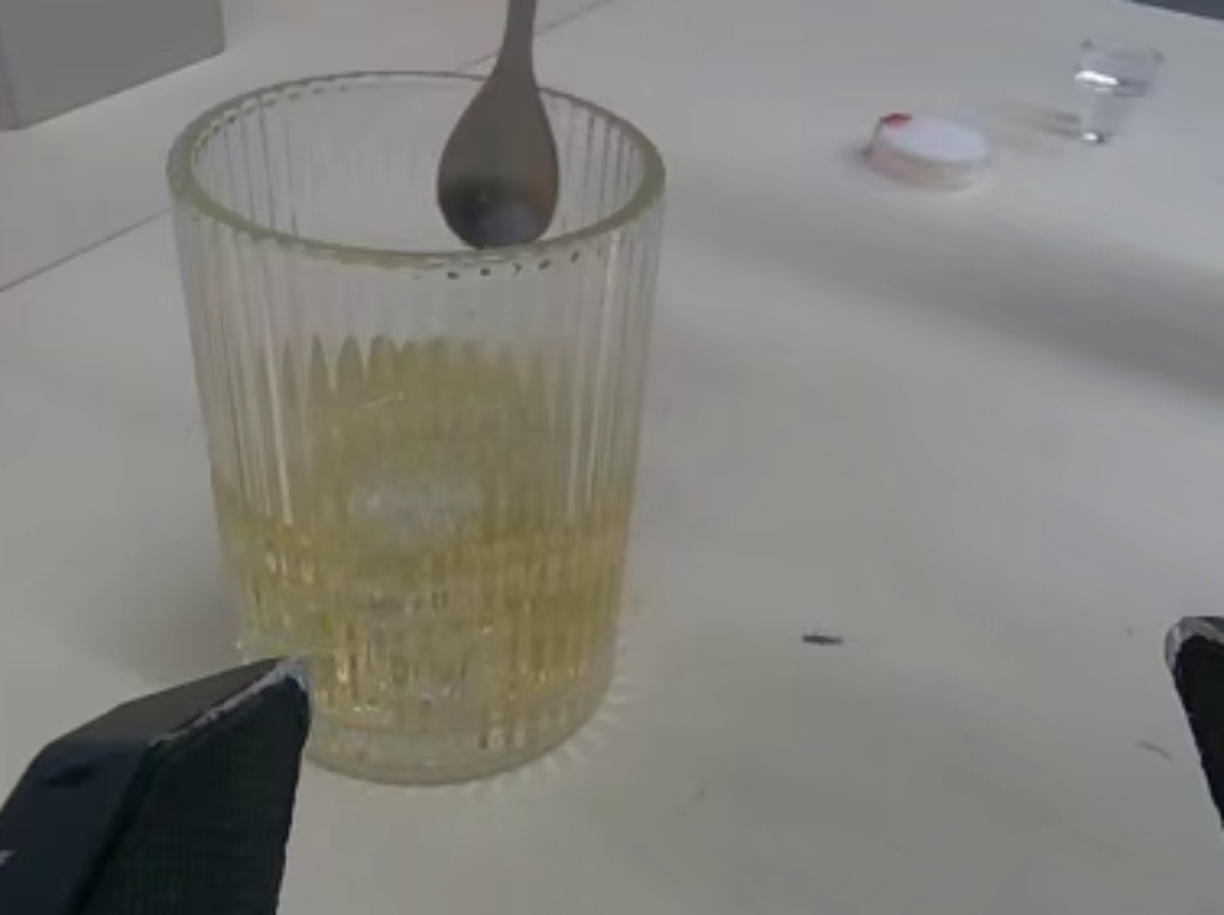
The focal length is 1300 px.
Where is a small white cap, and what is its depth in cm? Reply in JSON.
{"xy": [920, 150], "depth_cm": 42.5}
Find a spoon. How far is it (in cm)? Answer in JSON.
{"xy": [501, 167], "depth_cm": 20.4}
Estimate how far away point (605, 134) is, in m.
0.195
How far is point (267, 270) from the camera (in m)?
0.159
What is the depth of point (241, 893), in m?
0.085
